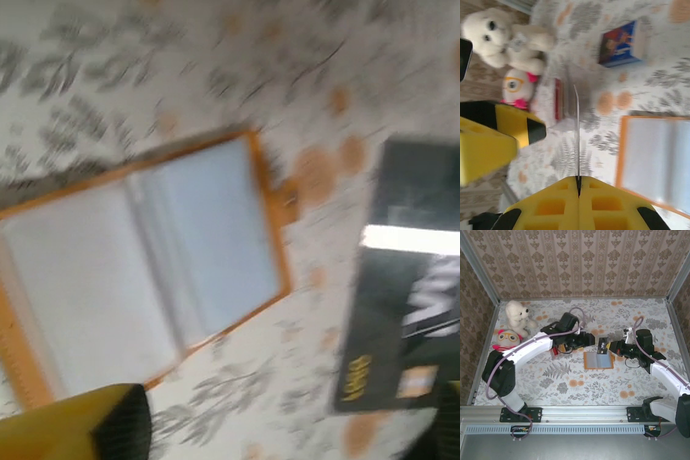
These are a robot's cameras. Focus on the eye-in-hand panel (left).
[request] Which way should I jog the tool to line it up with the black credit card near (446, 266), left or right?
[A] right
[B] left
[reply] [A] right
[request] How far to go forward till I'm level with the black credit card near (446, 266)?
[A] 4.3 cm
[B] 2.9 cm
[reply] [A] 4.3 cm
